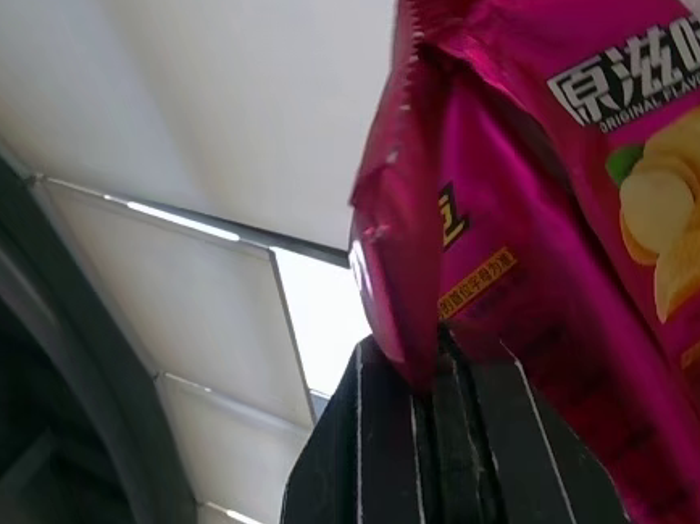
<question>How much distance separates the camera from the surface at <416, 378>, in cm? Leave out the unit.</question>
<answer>7.5</answer>
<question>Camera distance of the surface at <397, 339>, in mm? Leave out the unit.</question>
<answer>75</answer>
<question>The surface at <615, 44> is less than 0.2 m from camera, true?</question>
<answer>Yes</answer>
